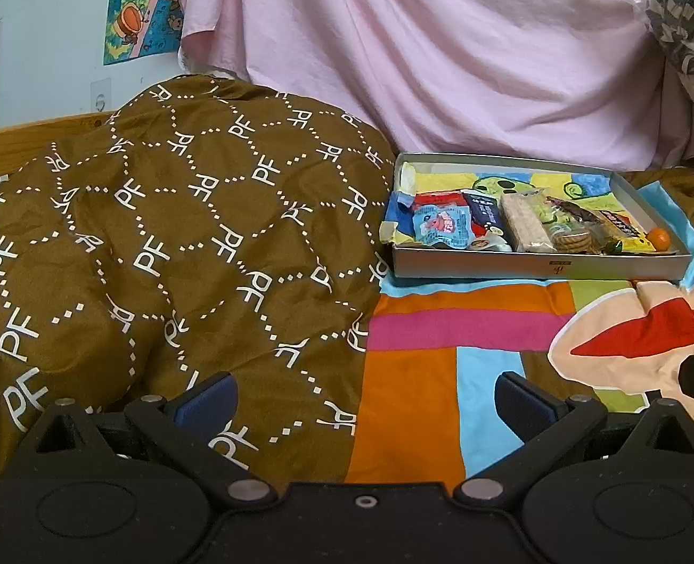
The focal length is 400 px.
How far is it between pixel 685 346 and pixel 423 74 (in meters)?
0.52

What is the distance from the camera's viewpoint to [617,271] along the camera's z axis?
0.35 m

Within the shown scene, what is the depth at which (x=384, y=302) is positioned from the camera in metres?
0.38

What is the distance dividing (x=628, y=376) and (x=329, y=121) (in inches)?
17.00

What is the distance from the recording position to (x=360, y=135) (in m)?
0.48

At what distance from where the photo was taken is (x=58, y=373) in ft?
0.53

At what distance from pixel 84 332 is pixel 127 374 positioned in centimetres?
3.6

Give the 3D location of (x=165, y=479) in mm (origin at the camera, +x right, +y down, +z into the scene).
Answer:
(-32, 35, 59)

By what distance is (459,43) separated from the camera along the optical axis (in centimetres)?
53.3

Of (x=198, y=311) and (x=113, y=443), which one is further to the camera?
(x=198, y=311)

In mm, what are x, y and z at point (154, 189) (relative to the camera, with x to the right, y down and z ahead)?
(-185, -88, 343)

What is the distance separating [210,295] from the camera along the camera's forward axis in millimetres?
316

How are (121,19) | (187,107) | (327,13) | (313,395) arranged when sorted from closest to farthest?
(313,395) → (187,107) → (327,13) → (121,19)

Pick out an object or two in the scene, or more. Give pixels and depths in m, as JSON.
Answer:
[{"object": "light blue packet", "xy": [439, 227], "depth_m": 0.403}, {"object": "brown patterned quilt", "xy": [148, 253], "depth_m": 0.305}, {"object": "shallow grey box", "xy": [537, 266], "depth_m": 0.360}, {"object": "small orange ball", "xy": [658, 238], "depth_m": 0.331}, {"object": "pale wafer bar", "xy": [521, 228], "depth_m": 0.391}]

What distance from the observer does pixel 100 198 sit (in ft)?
0.97

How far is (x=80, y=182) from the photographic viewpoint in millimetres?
298

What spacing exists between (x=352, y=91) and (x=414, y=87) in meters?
0.10

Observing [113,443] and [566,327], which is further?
[566,327]
